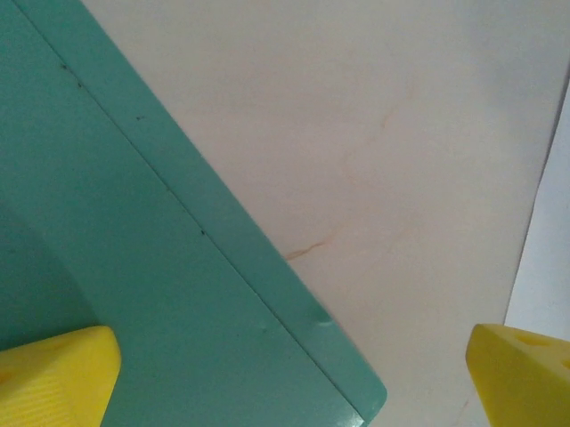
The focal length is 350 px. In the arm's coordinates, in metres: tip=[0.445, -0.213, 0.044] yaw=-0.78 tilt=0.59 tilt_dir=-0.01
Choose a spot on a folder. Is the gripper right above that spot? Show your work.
Folder: pixel (134, 267)
Going straight down, the gripper lands at: (263, 319)
Offset right in the picture: about -0.037 m
Offset up in the picture: about 0.021 m
Picture right, in the arm's axes = (cos(yaw), sin(yaw)) = (cos(-0.78), sin(-0.78)) = (0.711, -0.703)
Picture up, in the arm's axes = (-sin(yaw), cos(yaw)) = (0.703, 0.711)
Move = offset right * picture right + offset up * picture up = -0.037 * (0.711, -0.703) + 0.021 * (0.703, 0.711) = (-0.012, 0.041) m
Target = tip + move = (0.445, -0.213) + (-0.012, 0.041) = (0.433, -0.172) m
Length of the move = sqrt((-0.012)^2 + 0.041^2) = 0.043 m
Lined up (within 0.02 m)? 0.043 >= 0.02, so no
